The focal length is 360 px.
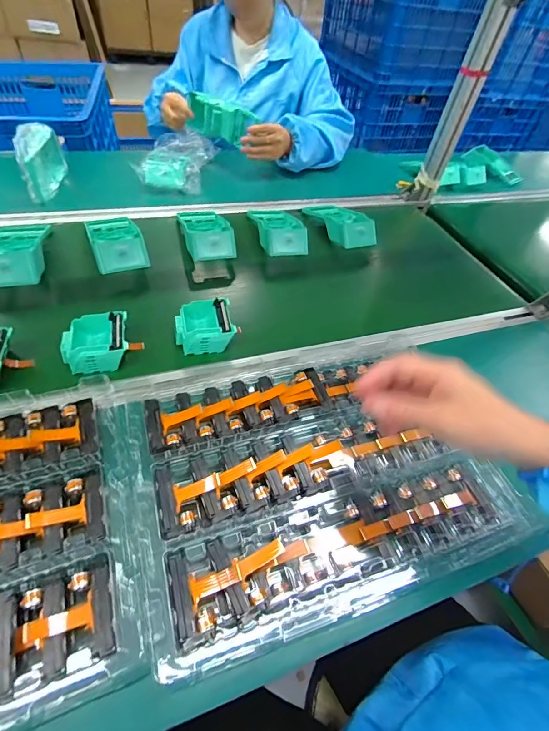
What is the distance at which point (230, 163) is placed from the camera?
96.3 cm

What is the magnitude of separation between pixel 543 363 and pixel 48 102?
1.851m

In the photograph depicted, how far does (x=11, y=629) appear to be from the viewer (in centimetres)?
27.4

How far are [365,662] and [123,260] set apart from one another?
0.679 metres

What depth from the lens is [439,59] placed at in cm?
175.7

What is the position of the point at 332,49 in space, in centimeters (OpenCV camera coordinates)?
(32.9, -179.5, 206.8)

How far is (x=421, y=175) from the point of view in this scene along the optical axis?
96.0 centimetres

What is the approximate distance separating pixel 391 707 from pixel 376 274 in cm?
107.3

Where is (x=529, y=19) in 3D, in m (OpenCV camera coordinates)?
(1.280, -1.738, 1.829)

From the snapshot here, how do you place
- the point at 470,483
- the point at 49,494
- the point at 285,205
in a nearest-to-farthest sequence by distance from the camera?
the point at 49,494 → the point at 470,483 → the point at 285,205

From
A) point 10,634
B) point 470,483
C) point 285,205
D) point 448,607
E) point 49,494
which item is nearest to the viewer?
point 10,634

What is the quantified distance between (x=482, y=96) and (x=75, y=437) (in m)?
2.692

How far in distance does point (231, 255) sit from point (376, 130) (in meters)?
1.934

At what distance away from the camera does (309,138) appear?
0.944 metres

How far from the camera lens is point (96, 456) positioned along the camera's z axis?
362 mm

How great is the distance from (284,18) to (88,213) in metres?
0.818

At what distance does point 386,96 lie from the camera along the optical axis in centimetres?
186.1

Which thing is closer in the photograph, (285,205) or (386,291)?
(285,205)

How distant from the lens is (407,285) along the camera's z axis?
1099mm

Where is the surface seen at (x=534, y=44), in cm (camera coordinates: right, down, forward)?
(139.7, -172.8, 196.2)

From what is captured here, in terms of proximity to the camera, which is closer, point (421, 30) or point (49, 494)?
point (49, 494)

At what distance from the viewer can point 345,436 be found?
0.436 meters

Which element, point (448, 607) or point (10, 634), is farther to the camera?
point (448, 607)
